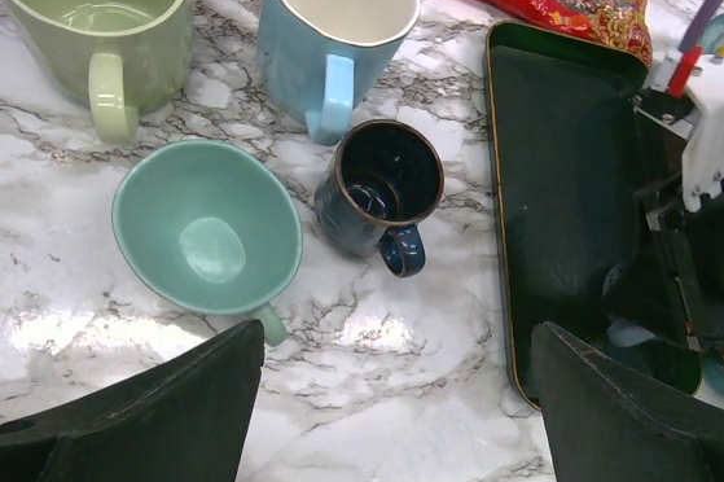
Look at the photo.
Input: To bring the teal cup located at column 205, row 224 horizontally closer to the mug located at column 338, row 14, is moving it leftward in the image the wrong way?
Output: yes
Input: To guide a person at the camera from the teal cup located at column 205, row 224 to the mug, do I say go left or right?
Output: right
